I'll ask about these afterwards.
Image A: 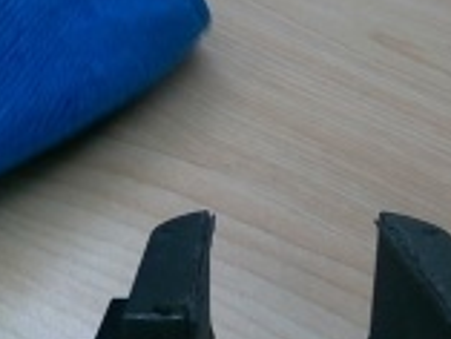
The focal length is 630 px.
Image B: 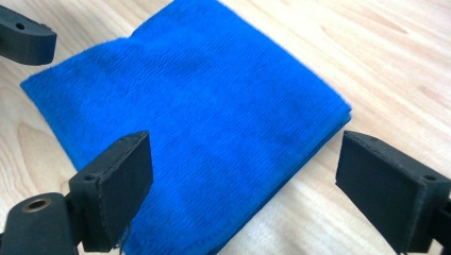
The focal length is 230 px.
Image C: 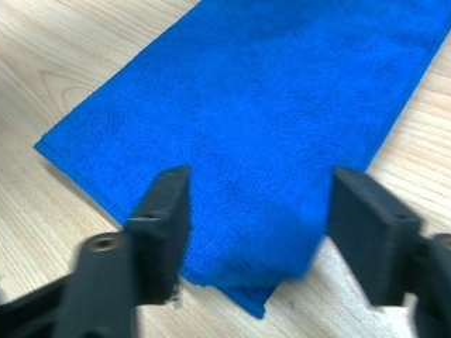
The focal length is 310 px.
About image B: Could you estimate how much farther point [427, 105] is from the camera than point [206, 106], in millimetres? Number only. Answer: 22
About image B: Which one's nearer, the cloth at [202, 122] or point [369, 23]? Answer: cloth at [202, 122]
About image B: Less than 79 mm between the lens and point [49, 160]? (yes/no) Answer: no
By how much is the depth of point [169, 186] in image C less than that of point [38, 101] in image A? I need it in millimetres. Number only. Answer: 102
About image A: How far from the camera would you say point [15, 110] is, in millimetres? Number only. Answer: 183
